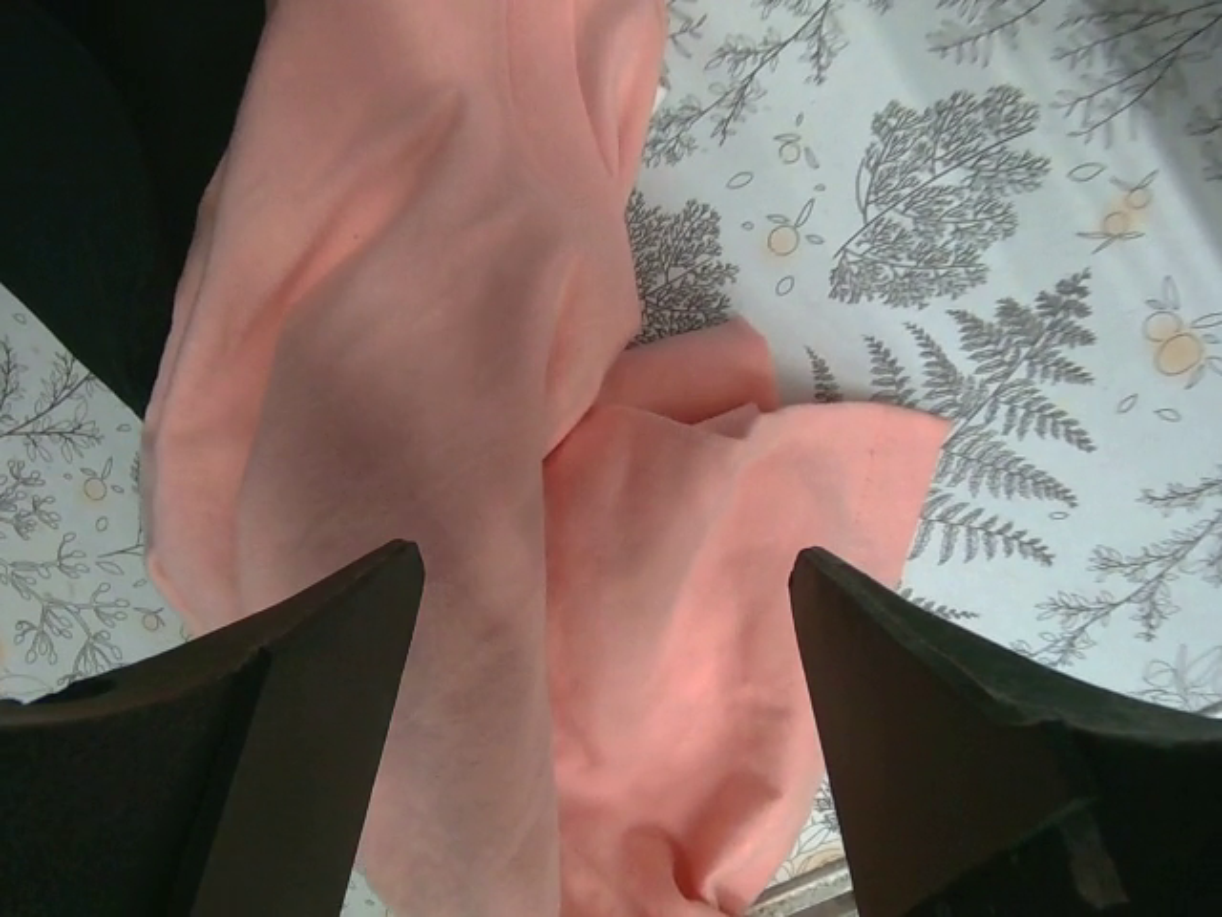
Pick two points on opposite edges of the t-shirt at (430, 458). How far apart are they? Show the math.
Real span ≈ 22.8 cm
Edge pixels: (144, 458), (938, 458)
Span in the image = 938 - 144 = 794 px
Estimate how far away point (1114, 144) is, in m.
0.21
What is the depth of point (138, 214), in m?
0.18
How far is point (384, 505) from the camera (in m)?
0.17
